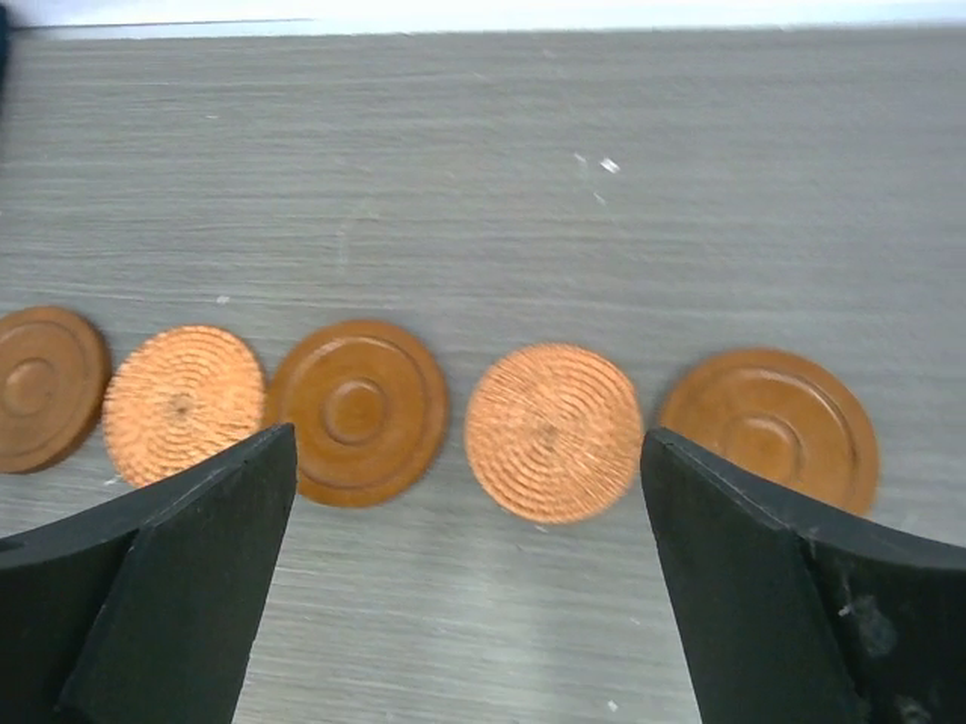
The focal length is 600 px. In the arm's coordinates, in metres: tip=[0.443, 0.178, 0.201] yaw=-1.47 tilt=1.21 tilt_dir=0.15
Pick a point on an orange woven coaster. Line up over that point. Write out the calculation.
Orange woven coaster: pixel (554, 429)
Going straight down, the gripper lands at: (521, 509)
Gap right in the picture ≈ 0.019 m
Gap up in the picture ≈ 0.042 m
Picture right, in the arm's axes = (cos(yaw), sin(yaw)) = (cos(-1.47), sin(-1.47)) = (0.101, -0.995)
Picture up, in the arm's axes = (-sin(yaw), cos(yaw)) = (0.995, 0.101)
Move = gap right × picture right + gap up × picture up = 0.019 × (0.101, -0.995) + 0.042 × (0.995, 0.101) = (0.044, -0.015) m
Target = tip + move = (0.443, 0.178) + (0.044, -0.015) = (0.487, 0.163) m
Length of the move = √(0.044² + (-0.015)²) = 0.046 m
Lined up already (within 0.02 m)? 0.046 ≥ 0.02, so no
